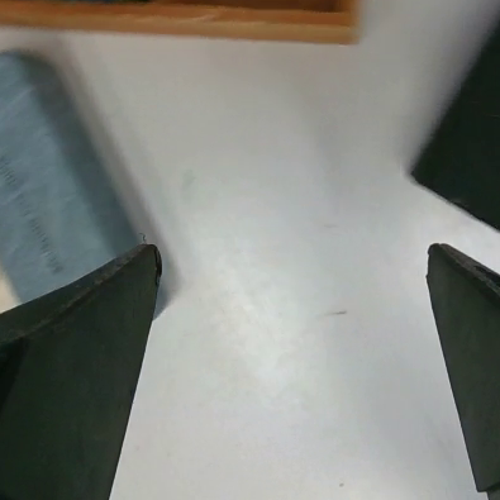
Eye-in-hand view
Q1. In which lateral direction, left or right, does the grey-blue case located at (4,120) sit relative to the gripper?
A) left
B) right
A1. A

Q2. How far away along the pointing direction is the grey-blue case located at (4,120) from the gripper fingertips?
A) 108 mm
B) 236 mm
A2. A

